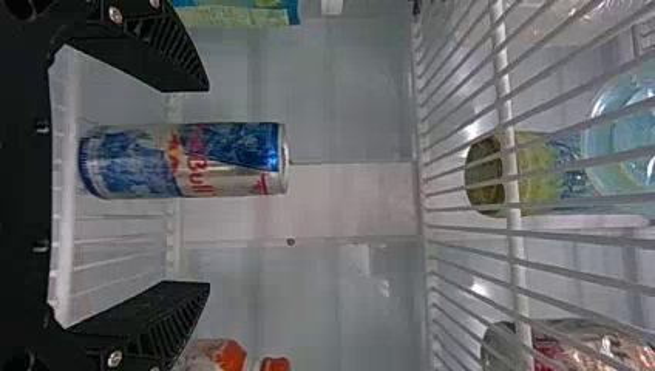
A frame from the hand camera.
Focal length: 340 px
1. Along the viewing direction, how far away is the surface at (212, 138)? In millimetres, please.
220 millimetres
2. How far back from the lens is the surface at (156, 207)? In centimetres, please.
35.3 centimetres
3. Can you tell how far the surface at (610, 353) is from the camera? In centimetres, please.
21.3 centimetres
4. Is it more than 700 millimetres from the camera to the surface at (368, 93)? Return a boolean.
False
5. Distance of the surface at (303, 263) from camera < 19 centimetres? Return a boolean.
False
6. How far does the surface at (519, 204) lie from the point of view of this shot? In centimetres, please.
20.2 centimetres
